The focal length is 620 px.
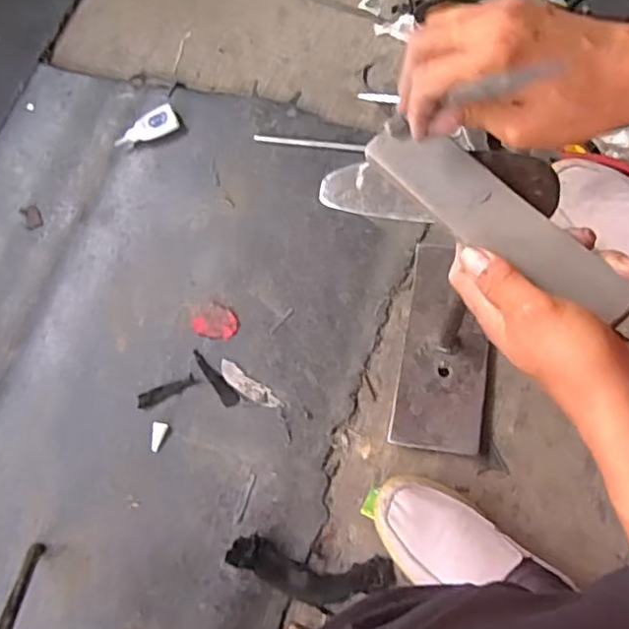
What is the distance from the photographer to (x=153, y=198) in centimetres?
82.3

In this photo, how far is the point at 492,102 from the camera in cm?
33.2

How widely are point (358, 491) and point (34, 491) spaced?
366 mm

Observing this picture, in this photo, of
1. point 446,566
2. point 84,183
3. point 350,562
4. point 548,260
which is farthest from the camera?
point 84,183

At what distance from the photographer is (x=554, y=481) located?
66.1 centimetres

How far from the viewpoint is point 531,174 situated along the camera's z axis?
0.394 m

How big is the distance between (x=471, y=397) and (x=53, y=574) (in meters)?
0.496

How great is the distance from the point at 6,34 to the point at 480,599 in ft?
3.142

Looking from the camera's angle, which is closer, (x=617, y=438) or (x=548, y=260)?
(x=617, y=438)

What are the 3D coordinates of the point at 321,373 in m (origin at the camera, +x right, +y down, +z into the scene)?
(0.010, 0.068, 0.729)

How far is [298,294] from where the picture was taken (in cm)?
76.3

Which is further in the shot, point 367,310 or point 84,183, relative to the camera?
point 84,183

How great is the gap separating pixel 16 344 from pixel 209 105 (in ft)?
1.303

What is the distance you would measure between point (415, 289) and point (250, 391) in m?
0.228

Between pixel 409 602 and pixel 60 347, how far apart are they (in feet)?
1.966

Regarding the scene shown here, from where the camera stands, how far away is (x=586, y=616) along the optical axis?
30.6 centimetres

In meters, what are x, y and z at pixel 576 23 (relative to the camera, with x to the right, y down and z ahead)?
(0.143, -0.160, 0.324)

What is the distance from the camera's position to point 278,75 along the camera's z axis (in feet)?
2.838

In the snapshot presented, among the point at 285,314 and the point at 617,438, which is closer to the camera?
the point at 617,438

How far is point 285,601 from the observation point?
2.197ft

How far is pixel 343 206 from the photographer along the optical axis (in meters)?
0.426

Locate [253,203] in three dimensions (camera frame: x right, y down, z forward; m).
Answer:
(-0.077, -0.145, 0.801)

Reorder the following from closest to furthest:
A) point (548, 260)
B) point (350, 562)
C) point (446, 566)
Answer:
point (548, 260)
point (446, 566)
point (350, 562)
